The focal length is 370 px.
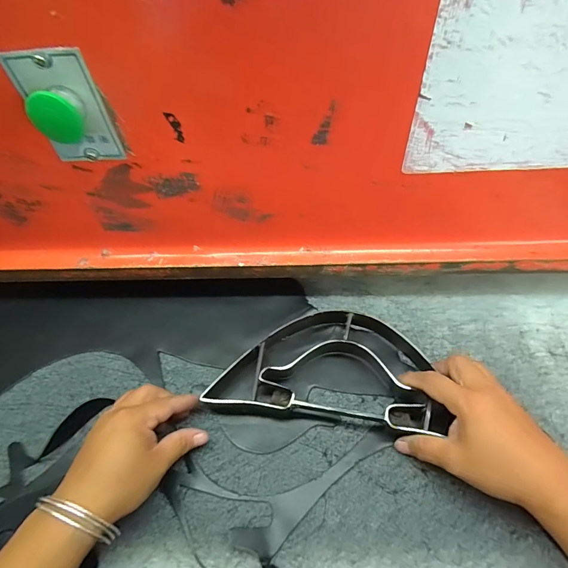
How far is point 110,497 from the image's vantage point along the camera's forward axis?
28.3cm

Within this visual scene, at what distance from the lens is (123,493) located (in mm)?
289

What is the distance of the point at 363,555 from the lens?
314 mm

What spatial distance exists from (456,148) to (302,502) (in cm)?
34.2

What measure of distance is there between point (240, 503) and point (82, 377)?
225mm

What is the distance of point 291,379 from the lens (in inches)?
15.97

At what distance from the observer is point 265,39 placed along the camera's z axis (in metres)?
0.258

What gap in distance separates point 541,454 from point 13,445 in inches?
18.69

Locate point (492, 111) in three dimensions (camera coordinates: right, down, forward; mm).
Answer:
(163, -135, 293)

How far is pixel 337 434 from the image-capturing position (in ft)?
1.222

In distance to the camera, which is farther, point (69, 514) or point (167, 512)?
point (167, 512)

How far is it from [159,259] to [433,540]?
382mm

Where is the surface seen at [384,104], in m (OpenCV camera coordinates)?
(0.078, -0.140, 0.290)

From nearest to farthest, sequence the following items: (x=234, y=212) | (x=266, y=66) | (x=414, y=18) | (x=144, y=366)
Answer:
(x=414, y=18) → (x=266, y=66) → (x=234, y=212) → (x=144, y=366)

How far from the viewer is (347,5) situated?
9.46 inches

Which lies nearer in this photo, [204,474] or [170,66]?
[170,66]

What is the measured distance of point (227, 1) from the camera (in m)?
0.239

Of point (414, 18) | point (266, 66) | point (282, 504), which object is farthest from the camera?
point (282, 504)

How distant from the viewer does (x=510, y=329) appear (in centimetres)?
42.8

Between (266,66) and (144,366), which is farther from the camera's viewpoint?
(144,366)

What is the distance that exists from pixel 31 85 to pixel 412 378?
15.80 inches

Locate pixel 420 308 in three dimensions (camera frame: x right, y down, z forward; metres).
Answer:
(0.165, 0.030, 0.450)

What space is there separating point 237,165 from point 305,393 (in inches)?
9.49
